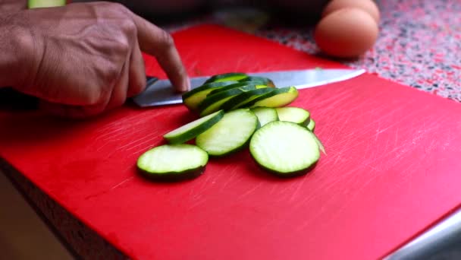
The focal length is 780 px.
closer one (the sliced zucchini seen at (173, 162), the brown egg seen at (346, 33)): The sliced zucchini
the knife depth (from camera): 63 centimeters
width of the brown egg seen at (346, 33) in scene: 4 centimeters
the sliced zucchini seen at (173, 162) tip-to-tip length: 5 centimeters
